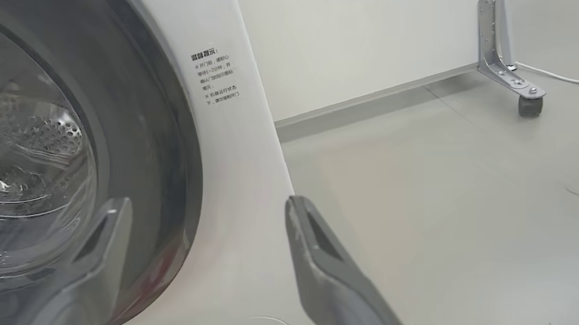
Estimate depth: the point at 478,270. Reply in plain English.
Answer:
Somewhere near 693 mm.
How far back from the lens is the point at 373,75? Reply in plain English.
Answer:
I'd estimate 1062 mm.
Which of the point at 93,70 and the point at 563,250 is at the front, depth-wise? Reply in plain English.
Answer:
Going with the point at 93,70.
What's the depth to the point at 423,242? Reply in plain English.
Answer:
Approximately 768 mm.
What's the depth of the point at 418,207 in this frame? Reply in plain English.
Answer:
I'd say 848 mm.
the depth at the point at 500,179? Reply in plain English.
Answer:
862 mm from the camera.
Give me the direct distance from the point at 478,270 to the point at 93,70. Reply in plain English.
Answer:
The distance is about 661 mm.
